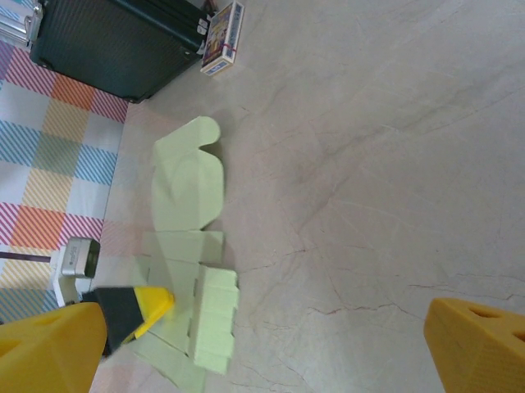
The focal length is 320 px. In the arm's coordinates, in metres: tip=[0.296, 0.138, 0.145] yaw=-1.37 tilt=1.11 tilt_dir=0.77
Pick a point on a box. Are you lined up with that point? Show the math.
Box: pixel (225, 24)
Where the gripper would land, going straight down: (444, 323)
Gap right in the image ≈ -0.189 m
Gap up in the image ≈ 0.384 m
Image right, in the arm's axes = (cos(yaw), sin(yaw)) = (cos(-1.37), sin(-1.37)) = (0.199, -0.980)
Image up, in the arm's axes = (-sin(yaw), cos(yaw)) = (0.980, 0.199)
Move = gap right * image right + gap up * image up = -0.189 * (0.199, -0.980) + 0.384 * (0.980, 0.199) = (0.339, 0.262) m
New position = tip + move = (0.296, 0.138) + (0.339, 0.262) = (0.635, 0.400) m
Distance to move = sqrt(0.339^2 + 0.262^2) = 0.428 m
Lined up (within 0.02 m)? 0.428 >= 0.02, so no
